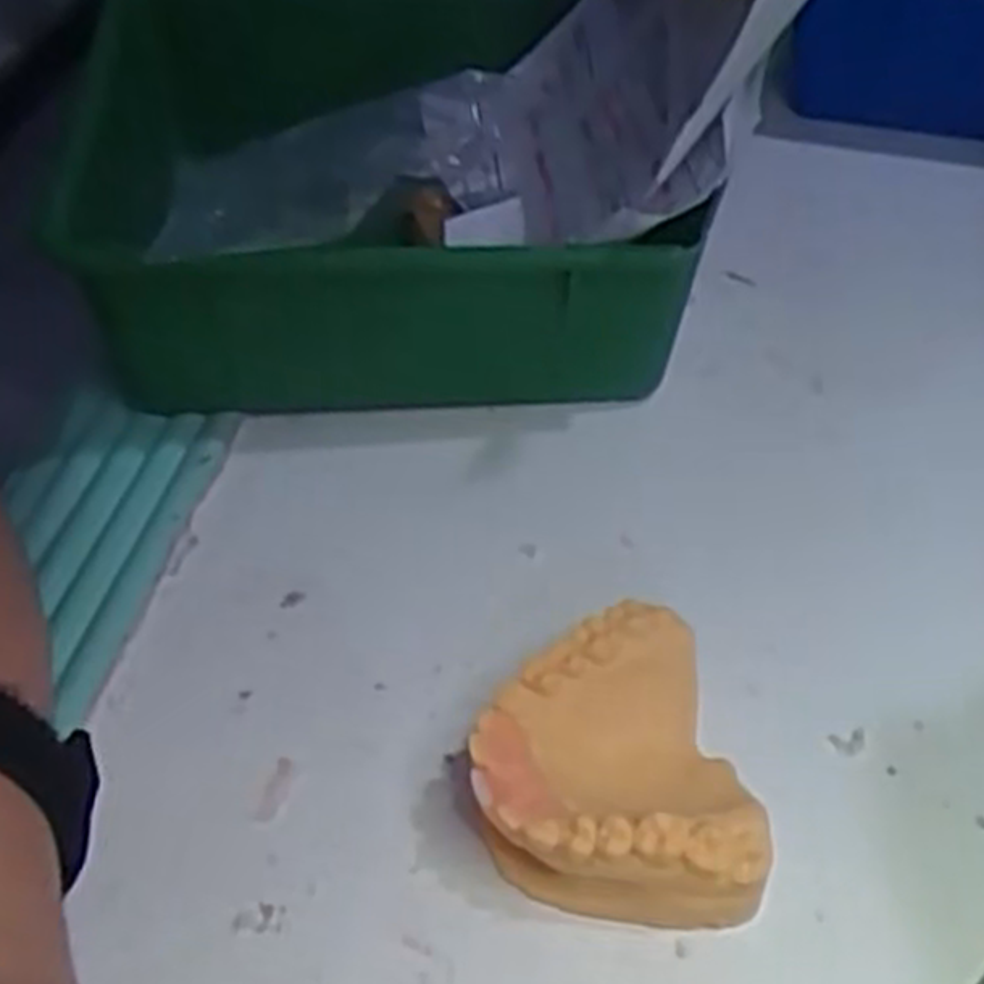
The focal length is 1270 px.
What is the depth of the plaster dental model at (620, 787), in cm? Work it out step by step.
Edge pixels: (620, 601), (618, 922)
True size ≈ 7.3 cm
Size in the image = √((620 - 618)² + (922 - 601)²) = 321 px
Depth = focal length · true size / size in the image = 1270 · 7.3 / 321 = 28.9 cm
